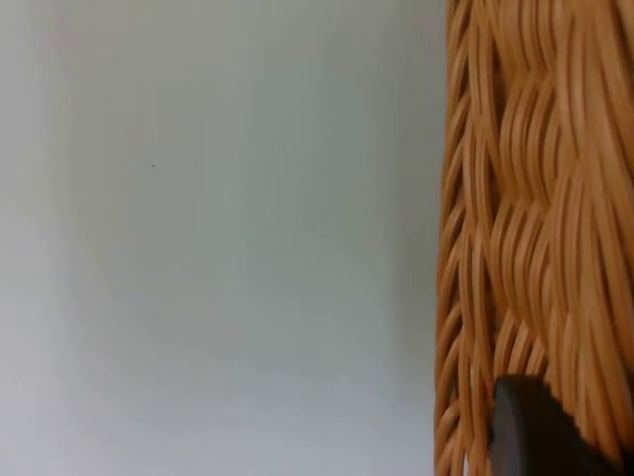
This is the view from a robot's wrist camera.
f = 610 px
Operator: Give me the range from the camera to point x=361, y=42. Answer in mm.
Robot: 309
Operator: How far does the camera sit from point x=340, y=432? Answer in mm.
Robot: 315
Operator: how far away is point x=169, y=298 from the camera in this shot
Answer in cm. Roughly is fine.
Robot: 28
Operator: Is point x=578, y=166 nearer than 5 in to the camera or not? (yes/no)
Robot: yes
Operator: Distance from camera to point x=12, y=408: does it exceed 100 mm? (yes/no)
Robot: yes
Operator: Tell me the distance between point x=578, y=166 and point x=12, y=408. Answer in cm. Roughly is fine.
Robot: 24
